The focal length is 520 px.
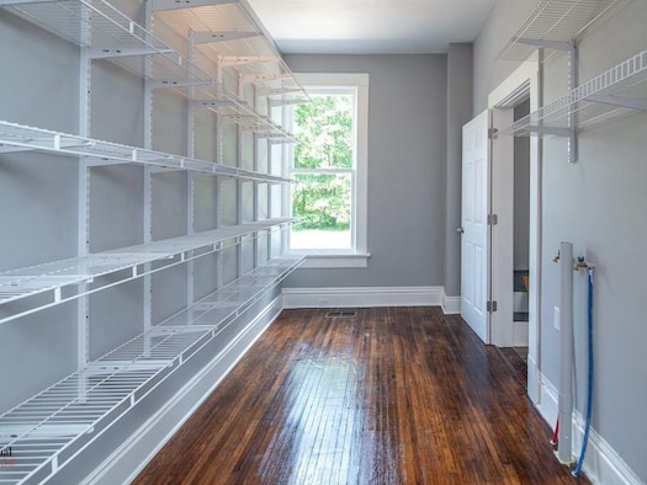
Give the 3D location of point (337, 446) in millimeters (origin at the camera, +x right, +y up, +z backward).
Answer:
(63, -954, -2413)

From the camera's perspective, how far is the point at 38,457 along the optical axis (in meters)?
1.28

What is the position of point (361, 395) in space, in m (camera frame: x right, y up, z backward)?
(0.23, -0.91, -3.05)

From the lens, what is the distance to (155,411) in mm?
2367

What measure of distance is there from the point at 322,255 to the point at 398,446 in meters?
3.30

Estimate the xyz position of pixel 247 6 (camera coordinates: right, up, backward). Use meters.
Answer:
(-0.38, 1.17, -2.56)

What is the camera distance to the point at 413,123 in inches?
217

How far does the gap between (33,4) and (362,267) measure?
4.49 m

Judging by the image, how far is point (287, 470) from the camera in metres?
2.19

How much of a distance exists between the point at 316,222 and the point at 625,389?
4013mm

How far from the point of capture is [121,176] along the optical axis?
6.65 ft

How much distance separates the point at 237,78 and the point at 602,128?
2.54 meters

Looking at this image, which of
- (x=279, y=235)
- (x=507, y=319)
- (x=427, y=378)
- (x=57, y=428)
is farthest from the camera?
(x=279, y=235)

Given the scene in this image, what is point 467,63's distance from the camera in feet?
16.7

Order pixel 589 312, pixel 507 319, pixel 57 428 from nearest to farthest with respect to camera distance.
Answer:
1. pixel 57 428
2. pixel 589 312
3. pixel 507 319

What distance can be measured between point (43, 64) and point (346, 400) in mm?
2255

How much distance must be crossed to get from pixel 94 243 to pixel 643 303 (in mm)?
1930

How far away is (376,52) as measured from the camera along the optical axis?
5.40 metres

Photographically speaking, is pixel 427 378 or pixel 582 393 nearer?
pixel 582 393

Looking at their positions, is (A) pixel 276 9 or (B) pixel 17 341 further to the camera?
(A) pixel 276 9

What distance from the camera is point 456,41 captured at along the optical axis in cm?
503

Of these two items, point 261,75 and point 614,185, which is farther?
point 261,75

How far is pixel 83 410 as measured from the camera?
1.46m
